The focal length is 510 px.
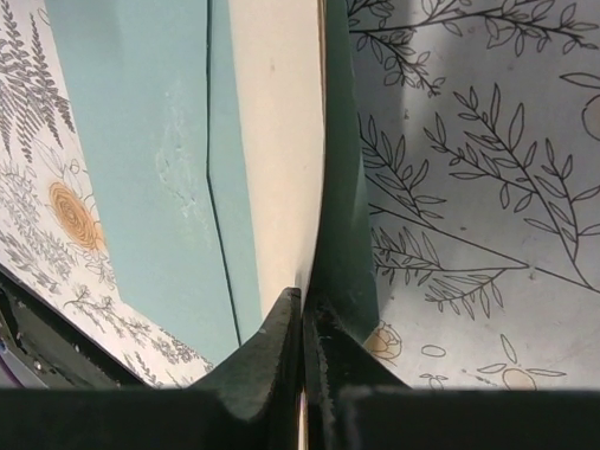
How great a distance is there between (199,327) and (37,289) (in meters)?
0.20

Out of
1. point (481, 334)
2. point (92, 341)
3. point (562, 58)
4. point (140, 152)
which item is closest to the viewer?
point (562, 58)

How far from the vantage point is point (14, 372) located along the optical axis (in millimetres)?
574

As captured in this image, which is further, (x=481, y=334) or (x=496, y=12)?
(x=481, y=334)

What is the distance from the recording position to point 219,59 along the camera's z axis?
15.2cm

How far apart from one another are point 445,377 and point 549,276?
5.3 centimetres

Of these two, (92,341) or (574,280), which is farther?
(92,341)

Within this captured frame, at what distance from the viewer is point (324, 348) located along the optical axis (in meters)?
0.10

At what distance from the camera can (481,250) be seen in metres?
0.13

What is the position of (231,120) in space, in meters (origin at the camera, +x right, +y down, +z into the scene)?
(-0.022, -0.033, 0.162)

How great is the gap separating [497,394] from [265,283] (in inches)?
6.05

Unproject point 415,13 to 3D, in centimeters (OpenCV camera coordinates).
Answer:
(2.5, -4.6, 11.1)

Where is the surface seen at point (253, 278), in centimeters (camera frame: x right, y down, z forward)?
(-1.8, 2.0, 19.5)

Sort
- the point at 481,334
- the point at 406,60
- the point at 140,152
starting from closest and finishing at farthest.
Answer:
the point at 406,60 < the point at 481,334 < the point at 140,152

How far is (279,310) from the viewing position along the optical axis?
12.1 cm

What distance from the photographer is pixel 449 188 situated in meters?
0.13

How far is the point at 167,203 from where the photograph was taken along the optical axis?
0.685 ft

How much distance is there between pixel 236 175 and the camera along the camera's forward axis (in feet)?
0.57

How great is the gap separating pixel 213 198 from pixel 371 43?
3.48 inches

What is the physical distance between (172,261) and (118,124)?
0.06 meters

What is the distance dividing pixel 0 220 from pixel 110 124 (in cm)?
19.9

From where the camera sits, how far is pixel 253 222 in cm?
17.7

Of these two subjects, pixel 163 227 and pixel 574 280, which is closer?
pixel 574 280
